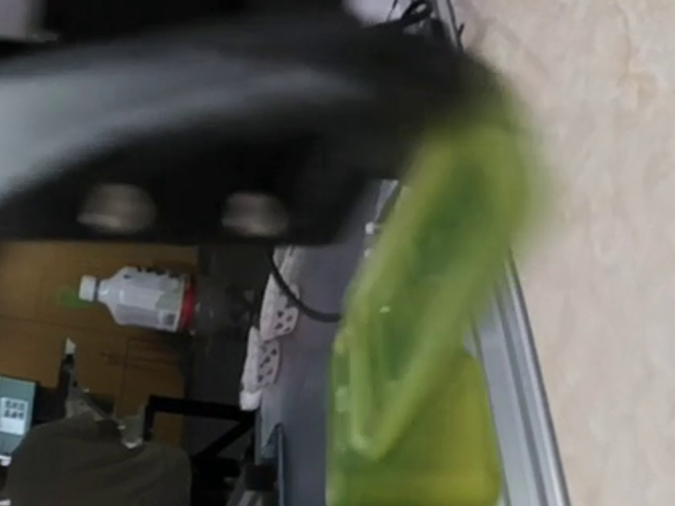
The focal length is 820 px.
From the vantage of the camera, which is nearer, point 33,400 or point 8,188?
point 8,188

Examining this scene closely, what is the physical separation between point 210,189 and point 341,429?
4.3cm

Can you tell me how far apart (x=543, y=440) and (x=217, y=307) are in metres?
0.692

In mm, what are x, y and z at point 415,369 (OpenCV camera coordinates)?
(9, 14, 99)

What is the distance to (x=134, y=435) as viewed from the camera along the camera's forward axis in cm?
302.9

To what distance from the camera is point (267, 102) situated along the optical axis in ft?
0.253

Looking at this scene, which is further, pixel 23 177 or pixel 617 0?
pixel 617 0

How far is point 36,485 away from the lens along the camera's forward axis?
99.14 inches

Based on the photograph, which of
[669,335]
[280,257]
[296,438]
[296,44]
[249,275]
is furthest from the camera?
[249,275]

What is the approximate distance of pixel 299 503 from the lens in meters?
0.707

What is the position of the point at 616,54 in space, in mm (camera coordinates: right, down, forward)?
(121, -87, 342)

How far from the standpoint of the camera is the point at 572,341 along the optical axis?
341mm

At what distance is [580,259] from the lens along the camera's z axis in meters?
0.346

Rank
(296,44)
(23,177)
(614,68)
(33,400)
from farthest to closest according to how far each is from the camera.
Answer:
(33,400) → (614,68) → (23,177) → (296,44)

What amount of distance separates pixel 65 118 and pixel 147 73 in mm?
16

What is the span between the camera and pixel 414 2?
1.940ft

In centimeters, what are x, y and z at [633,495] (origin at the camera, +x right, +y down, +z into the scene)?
(10.7, 8.8, 28.0)

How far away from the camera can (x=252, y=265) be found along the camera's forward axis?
1.034 meters

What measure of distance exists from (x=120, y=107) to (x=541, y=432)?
0.307 meters

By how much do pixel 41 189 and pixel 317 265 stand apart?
69.9cm

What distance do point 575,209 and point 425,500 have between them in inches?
11.20

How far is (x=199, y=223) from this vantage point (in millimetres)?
125

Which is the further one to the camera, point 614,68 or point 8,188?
point 614,68
